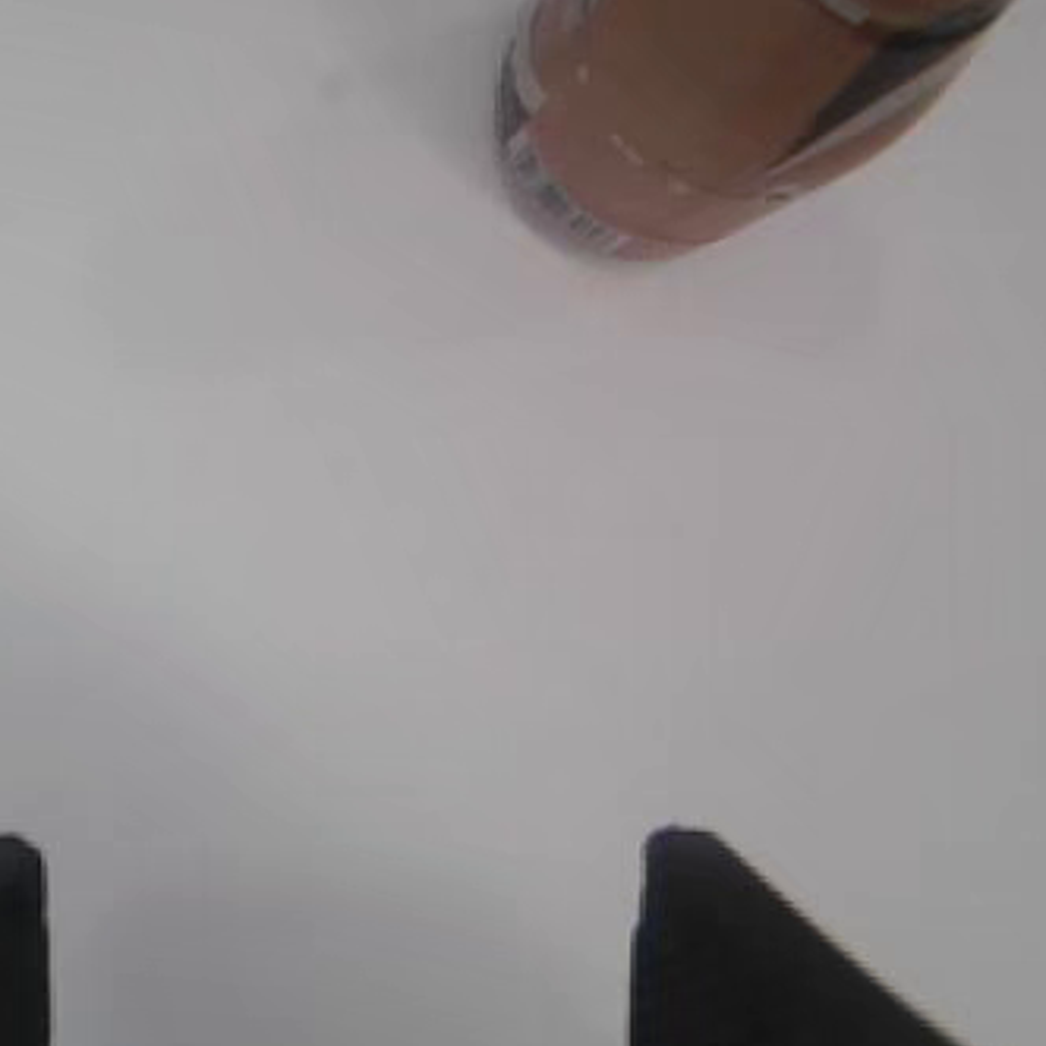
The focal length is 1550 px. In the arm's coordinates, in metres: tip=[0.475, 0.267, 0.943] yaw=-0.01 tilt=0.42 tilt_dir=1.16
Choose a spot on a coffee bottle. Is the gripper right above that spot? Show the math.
Coffee bottle: at (757, 58)
Spot straight below the gripper: (173, 727)
Offset right in the picture ≈ 0.072 m
Offset up in the picture ≈ 0.101 m
Picture right, in the arm's axes = (cos(yaw), sin(yaw)) = (cos(-0.01), sin(-0.01)) = (1.000, -0.010)
Picture up, in the arm's axes = (-sin(yaw), cos(yaw)) = (0.010, 1.000)
Move = offset right · picture right + offset up · picture up = 0.072 · (1.000, -0.010) + 0.101 · (0.010, 1.000) = (0.073, 0.100) m
New position = tip + move = (0.475, 0.267) + (0.073, 0.100) = (0.548, 0.367) m
Distance to move = √(0.073² + 0.100²) = 0.124 m
Lined up (within 0.02 m)? 0.124 ≥ 0.02, so no
